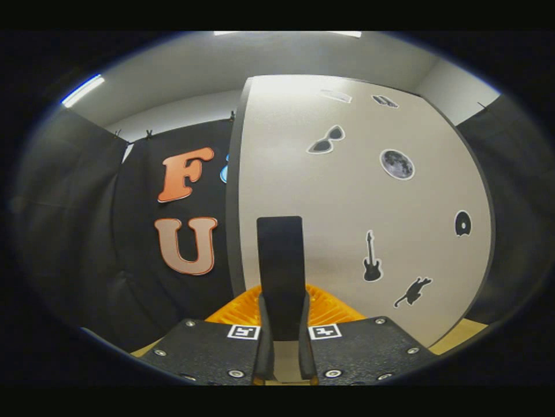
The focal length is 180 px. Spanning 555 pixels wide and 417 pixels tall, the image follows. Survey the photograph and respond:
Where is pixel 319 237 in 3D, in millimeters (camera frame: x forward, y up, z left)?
(164, -31, -40)

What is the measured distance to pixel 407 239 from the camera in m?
0.158

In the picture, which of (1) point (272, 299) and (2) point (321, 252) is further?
(2) point (321, 252)

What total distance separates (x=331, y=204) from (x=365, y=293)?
4.70 inches

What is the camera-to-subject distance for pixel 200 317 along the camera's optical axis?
16.76 inches

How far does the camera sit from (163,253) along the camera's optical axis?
0.443 meters

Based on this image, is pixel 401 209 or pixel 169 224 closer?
pixel 401 209

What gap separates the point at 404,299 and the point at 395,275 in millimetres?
50

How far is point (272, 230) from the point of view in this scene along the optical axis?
0.392 feet

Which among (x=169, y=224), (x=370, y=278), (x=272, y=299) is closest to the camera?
(x=272, y=299)

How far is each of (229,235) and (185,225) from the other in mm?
407

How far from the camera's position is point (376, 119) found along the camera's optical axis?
18.9cm

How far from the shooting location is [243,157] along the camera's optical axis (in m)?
0.181

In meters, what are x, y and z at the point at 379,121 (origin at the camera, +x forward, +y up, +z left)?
(0.188, 0.150, -0.147)

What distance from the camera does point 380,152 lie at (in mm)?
178

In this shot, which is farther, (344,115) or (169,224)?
(169,224)

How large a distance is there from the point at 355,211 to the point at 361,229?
0.022 metres

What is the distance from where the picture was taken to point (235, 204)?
17.1cm

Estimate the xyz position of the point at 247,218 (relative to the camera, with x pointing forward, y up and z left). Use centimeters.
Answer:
(16.6, -1.0, 2.8)

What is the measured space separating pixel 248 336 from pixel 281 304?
2.17 inches

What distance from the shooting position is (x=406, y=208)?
6.46 inches

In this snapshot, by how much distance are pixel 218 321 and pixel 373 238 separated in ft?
0.544

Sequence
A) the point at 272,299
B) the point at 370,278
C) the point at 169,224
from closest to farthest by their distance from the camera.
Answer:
the point at 272,299, the point at 370,278, the point at 169,224
